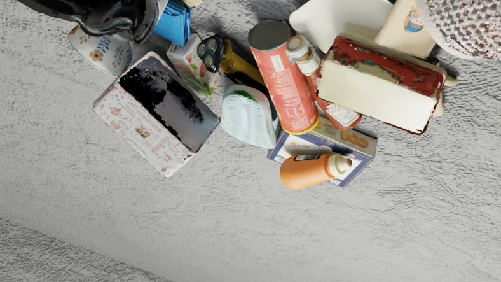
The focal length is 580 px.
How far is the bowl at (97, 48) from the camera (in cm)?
100.5
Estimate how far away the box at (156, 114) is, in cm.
103.3
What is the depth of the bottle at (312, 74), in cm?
92.1
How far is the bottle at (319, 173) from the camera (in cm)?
111.5
